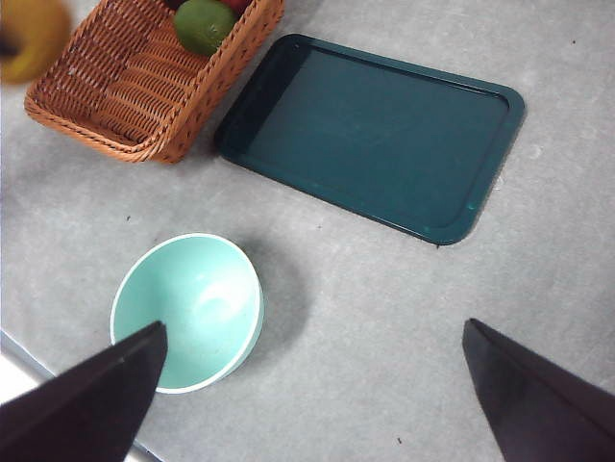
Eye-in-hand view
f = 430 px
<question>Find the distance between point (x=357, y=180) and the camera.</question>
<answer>39.5 centimetres</answer>
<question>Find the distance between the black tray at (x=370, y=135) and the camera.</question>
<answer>41.1 centimetres</answer>
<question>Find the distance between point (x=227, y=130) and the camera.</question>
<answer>45.1 centimetres</answer>
